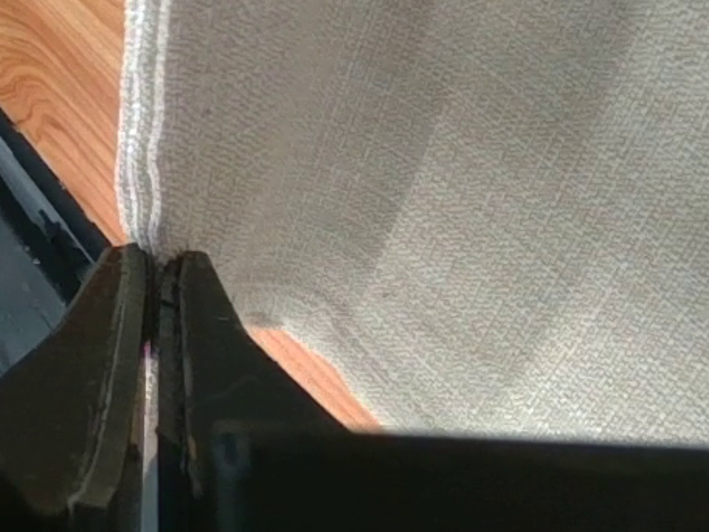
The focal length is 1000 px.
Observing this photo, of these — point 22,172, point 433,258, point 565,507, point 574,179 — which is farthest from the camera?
point 22,172

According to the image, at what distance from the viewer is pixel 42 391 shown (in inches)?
3.50

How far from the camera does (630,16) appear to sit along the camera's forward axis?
158 millimetres

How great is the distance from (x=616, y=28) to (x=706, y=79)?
0.015 metres

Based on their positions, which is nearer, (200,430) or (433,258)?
(200,430)

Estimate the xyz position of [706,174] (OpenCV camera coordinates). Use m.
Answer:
(0.050, -0.014, 0.159)

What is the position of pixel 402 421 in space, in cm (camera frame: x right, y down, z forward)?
(0.9, 3.2, 21.9)

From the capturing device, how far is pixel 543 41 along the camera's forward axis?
0.169 m

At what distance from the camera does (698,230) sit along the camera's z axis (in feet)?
0.533

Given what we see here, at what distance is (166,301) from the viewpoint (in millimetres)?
120

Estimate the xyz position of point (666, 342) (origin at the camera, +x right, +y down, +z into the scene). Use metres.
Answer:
(0.048, 0.011, 0.172)

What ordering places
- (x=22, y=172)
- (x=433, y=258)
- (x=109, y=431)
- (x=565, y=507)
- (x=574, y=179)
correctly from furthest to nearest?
(x=22, y=172), (x=433, y=258), (x=574, y=179), (x=109, y=431), (x=565, y=507)

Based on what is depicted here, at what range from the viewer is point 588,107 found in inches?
6.59

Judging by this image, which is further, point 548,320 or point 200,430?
point 548,320

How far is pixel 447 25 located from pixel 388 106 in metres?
0.018

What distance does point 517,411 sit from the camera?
0.197m

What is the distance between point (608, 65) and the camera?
0.163 meters

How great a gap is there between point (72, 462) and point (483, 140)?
0.403ft

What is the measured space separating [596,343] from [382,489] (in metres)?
0.151

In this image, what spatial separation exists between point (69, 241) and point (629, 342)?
206mm

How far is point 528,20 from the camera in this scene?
169 mm

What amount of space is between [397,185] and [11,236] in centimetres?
19.4
